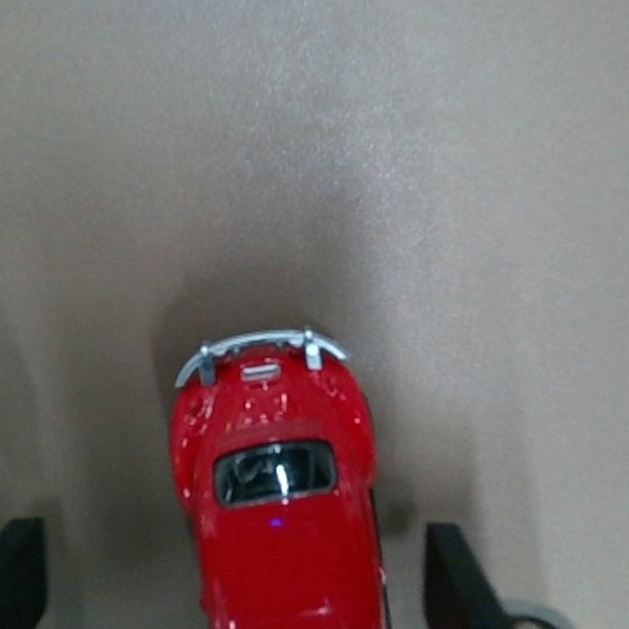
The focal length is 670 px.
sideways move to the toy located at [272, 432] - 0.8 cm to the right
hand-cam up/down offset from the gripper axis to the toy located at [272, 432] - 3.7 cm up
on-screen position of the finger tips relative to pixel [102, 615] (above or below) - above
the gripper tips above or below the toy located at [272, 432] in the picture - below
